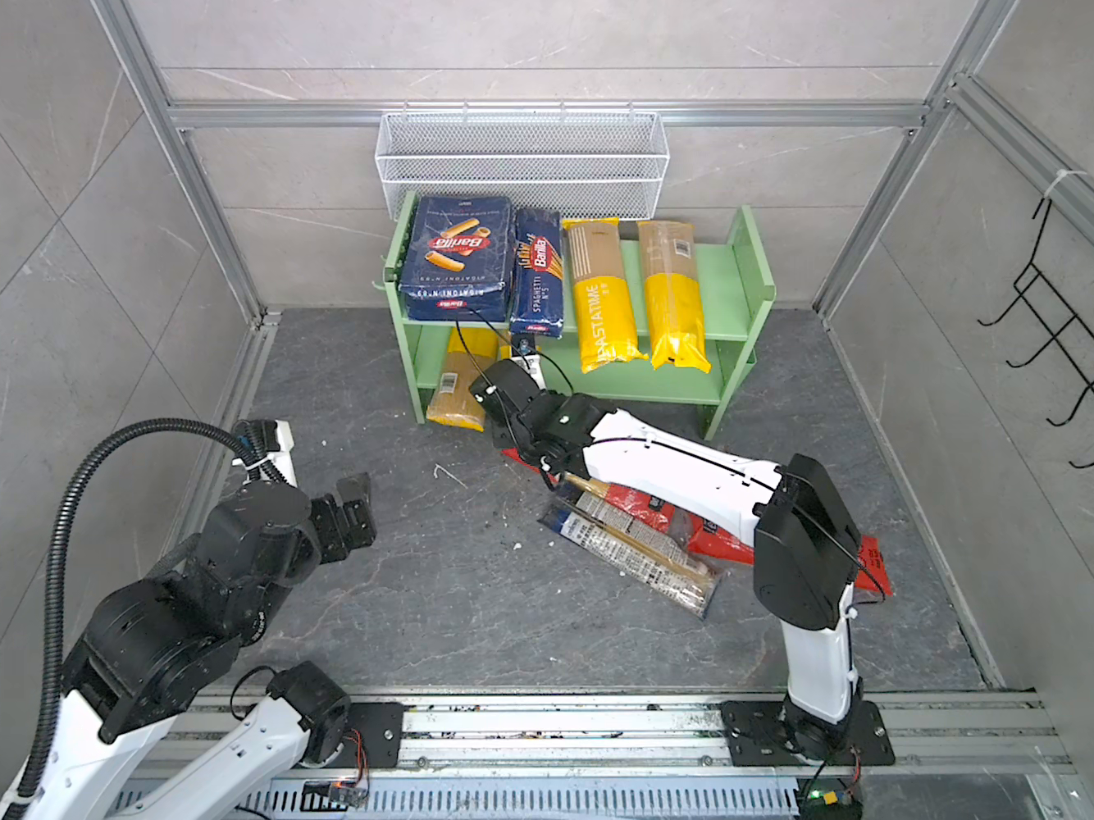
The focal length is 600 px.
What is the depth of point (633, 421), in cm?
60.5
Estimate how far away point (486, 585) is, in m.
0.87
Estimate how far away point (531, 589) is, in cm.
86.9
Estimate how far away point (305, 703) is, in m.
0.65
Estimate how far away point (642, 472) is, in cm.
57.4
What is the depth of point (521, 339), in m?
0.76
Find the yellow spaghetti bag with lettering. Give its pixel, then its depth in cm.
(608, 330), 78.7 cm
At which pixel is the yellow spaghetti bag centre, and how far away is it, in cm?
(676, 318), 80.0 cm
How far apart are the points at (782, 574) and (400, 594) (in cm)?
56.5
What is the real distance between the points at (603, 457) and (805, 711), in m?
0.37
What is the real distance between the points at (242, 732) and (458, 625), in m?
0.31
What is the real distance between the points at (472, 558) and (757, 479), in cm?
51.2
